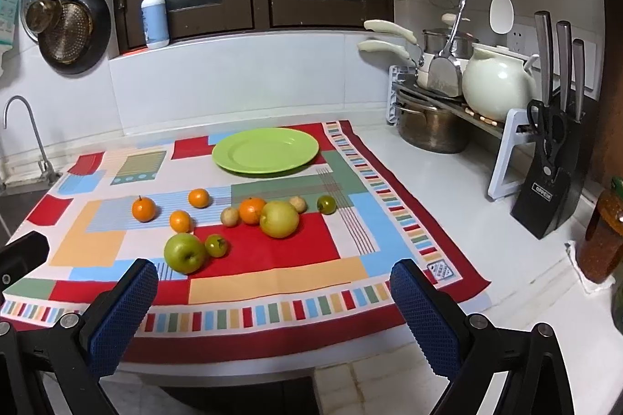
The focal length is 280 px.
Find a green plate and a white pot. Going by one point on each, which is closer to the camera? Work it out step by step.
Green plate: pixel (261, 149), depth ~ 61.4 cm
White pot: pixel (497, 77), depth ~ 33.5 cm
Comparison: 33.5 < 61.4
Answer: white pot
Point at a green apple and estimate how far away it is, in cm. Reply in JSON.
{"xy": [184, 252], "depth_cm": 30.2}
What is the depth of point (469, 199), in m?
0.409
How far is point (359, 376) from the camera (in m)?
0.195
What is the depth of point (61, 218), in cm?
42.1
